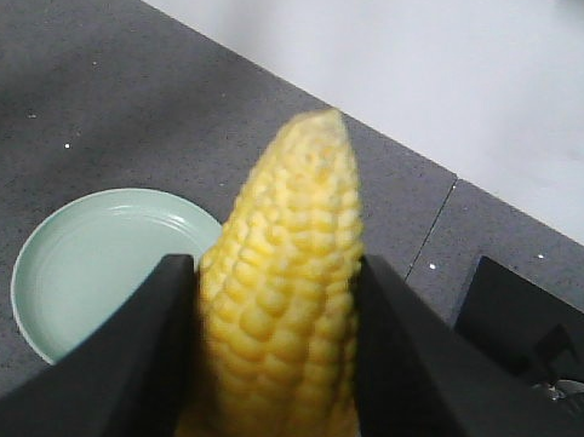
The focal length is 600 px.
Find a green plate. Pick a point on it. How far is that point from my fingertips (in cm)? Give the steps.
Where the fingertips would meet: pixel (278, 297), depth: about 12.0 cm
Green plate: pixel (89, 266), depth: about 54.9 cm
Forward = object depth - fingertip depth = 54.9 - 12.0 = 42.9 cm
Right of the fingertips: about -17.2 cm
Down from the fingertips: about 7.9 cm
Straight-line distance = sqrt(forward^2 + right^2 + down^2) = sqrt(42.9^2 + (-17.2)^2 + 7.9^2) = 46.9 cm
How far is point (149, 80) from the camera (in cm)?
75.6
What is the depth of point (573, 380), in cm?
56.4
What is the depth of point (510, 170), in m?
0.72
